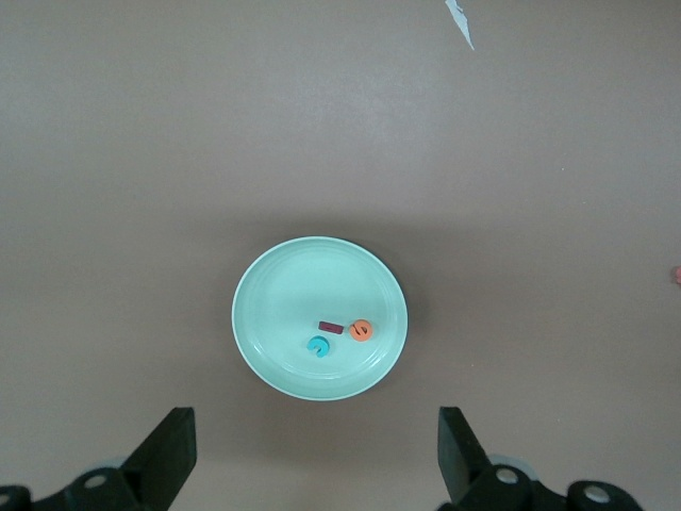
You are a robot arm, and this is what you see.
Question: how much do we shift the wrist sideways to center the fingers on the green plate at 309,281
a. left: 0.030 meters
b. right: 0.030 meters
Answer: a

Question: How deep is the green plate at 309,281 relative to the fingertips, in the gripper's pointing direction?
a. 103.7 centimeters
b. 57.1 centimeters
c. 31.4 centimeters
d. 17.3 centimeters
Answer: c

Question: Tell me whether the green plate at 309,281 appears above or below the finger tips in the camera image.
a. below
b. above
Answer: b

